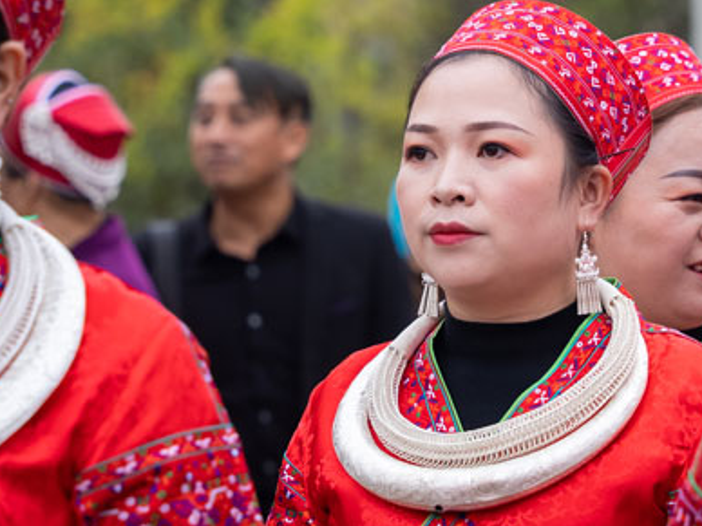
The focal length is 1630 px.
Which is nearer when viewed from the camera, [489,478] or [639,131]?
[489,478]

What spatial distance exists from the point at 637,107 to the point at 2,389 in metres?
1.32

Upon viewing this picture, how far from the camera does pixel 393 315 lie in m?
5.84

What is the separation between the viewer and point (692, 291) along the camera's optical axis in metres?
3.21

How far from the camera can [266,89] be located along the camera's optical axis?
20.2ft

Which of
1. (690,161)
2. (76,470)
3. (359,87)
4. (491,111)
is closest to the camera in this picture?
(76,470)

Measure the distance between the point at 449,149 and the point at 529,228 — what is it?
0.19 meters

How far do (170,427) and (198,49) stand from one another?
1342 cm

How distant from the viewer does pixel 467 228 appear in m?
2.65

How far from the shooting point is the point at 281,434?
5638mm

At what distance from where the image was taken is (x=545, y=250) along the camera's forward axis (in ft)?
8.86

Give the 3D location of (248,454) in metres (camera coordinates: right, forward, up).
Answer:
(-0.36, 5.69, -0.67)

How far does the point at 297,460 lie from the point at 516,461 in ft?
1.45

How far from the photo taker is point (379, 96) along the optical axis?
1713 centimetres

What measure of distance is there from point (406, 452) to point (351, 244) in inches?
131

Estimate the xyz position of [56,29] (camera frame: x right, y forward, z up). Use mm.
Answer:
(-459, 2547, 365)

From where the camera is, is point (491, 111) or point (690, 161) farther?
point (690, 161)

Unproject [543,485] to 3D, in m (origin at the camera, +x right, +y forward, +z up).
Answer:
(0.30, 2.54, -0.35)

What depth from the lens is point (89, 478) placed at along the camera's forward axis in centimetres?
220

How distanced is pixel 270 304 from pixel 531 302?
10.3 ft

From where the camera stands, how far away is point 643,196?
3.23 meters

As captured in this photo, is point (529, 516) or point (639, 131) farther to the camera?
point (639, 131)

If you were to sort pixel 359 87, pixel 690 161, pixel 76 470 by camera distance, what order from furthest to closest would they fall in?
pixel 359 87 → pixel 690 161 → pixel 76 470
